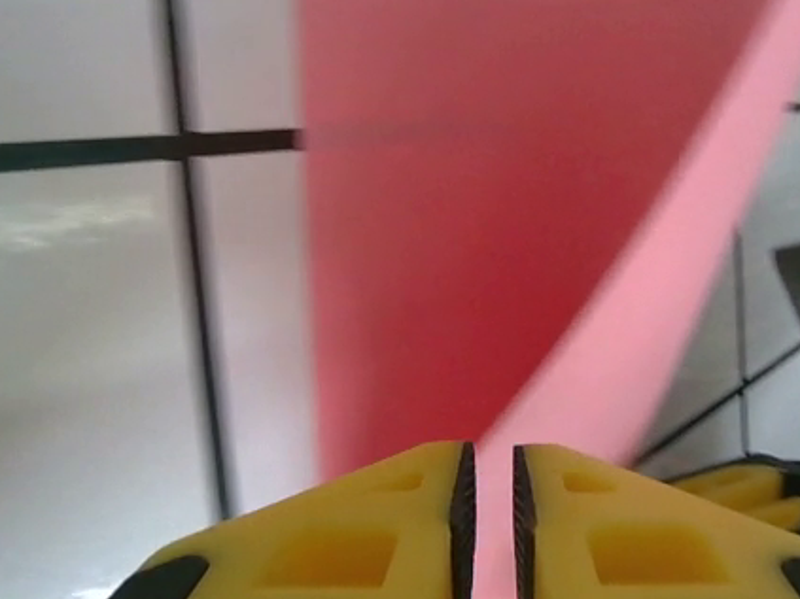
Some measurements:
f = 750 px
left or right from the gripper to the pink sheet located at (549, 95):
Right
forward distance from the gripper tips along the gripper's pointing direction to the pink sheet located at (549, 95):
11.0 centimeters
